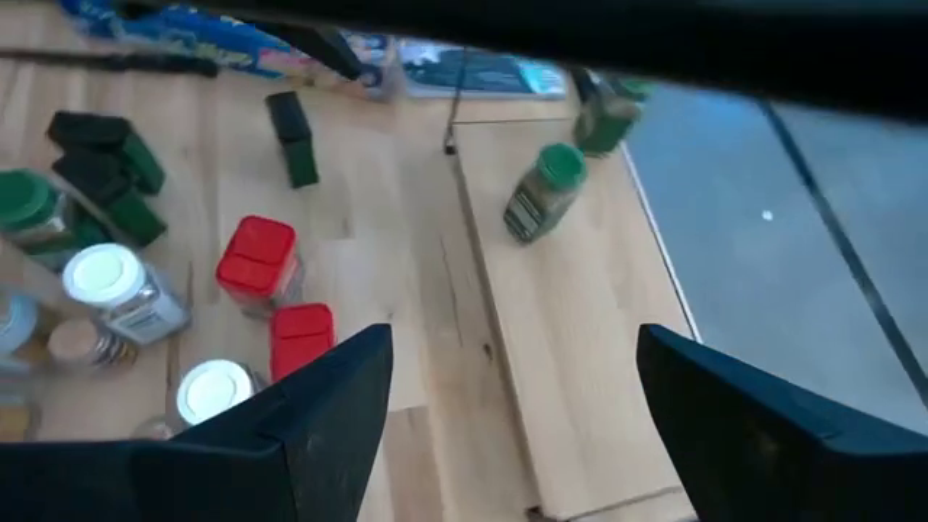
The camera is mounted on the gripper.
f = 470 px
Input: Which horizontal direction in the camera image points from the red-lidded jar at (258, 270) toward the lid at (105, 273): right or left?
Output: Left.
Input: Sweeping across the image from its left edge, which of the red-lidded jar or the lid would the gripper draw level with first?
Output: The lid.
